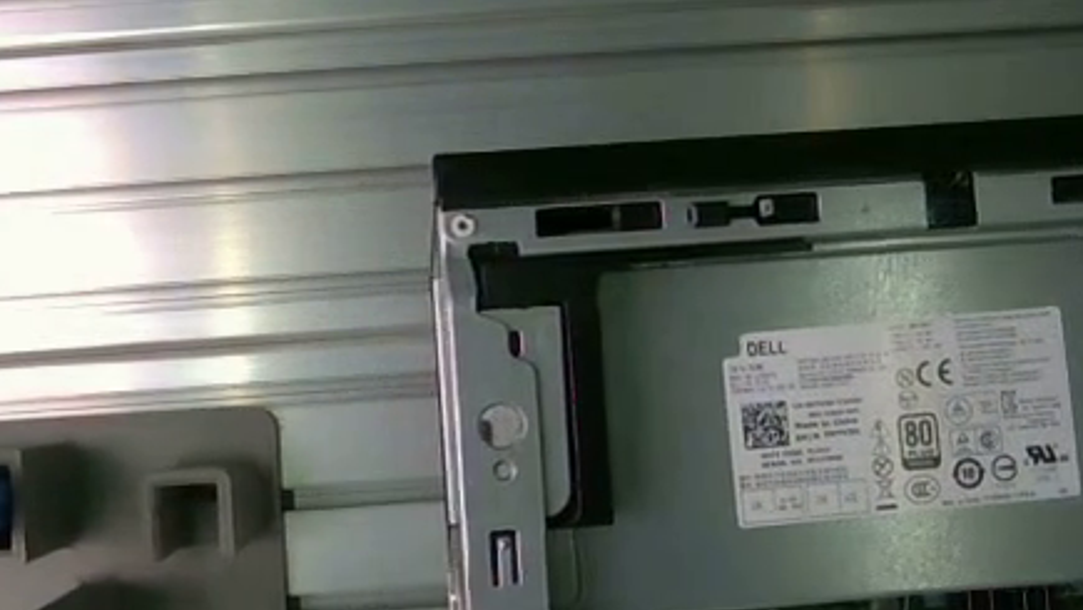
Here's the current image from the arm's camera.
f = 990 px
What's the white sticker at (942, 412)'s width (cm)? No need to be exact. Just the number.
4
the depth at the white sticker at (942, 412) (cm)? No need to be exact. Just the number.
22
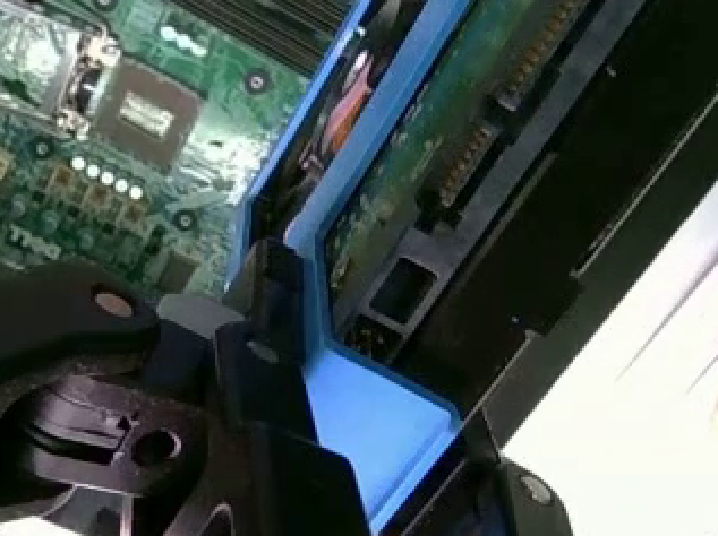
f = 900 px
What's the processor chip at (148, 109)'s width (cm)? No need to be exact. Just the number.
4
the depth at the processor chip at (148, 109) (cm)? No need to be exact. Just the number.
41
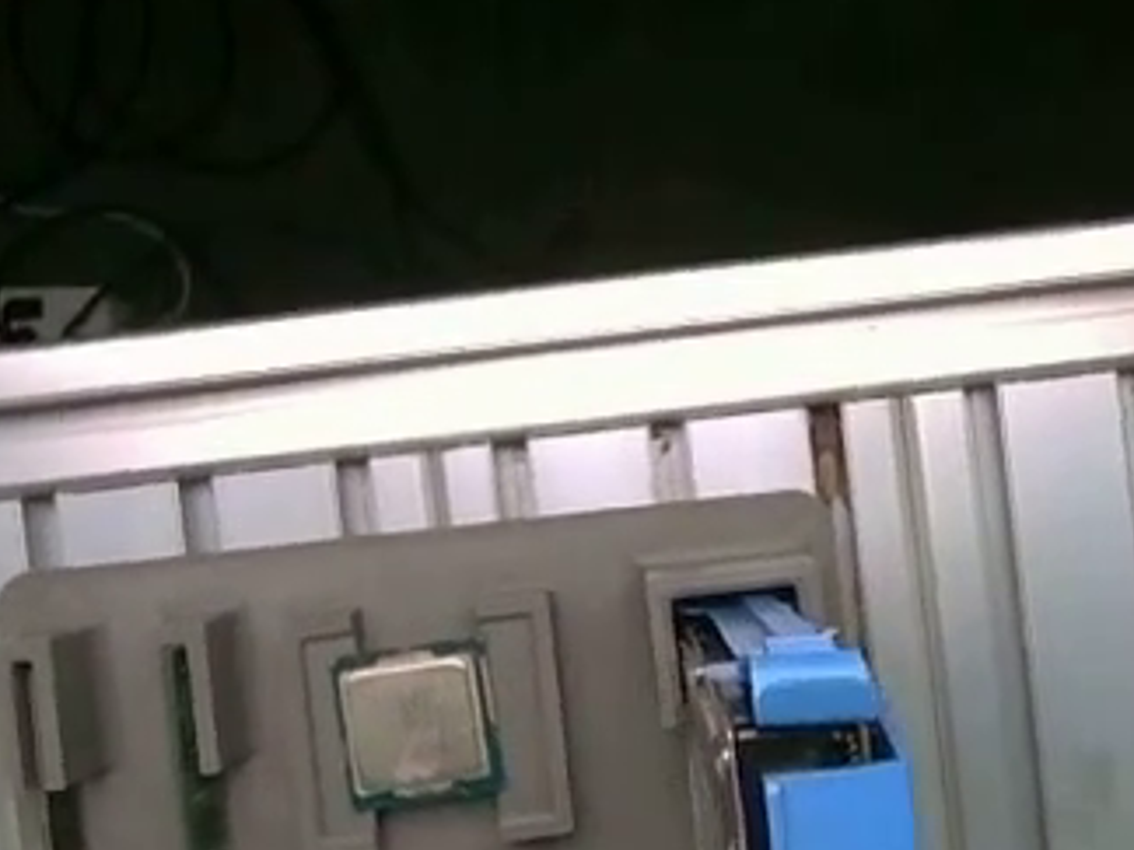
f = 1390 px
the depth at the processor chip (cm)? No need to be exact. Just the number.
33
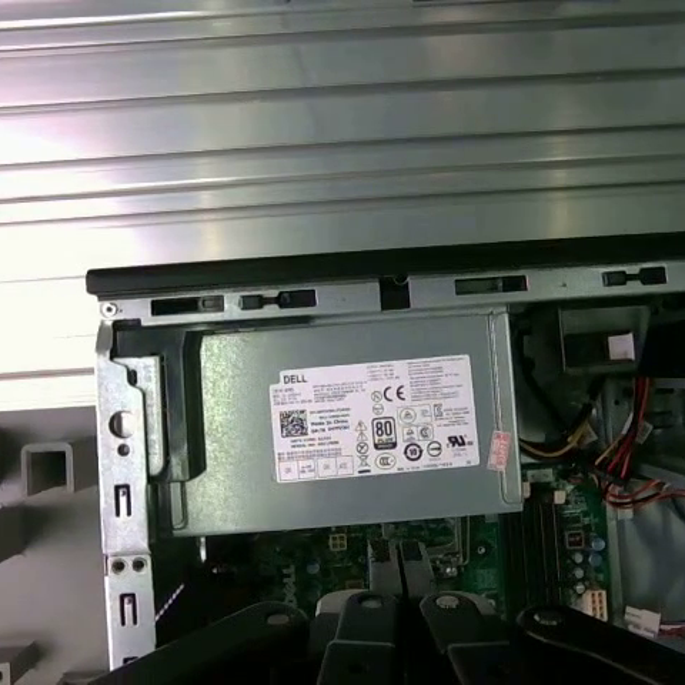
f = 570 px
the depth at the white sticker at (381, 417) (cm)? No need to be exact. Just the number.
22
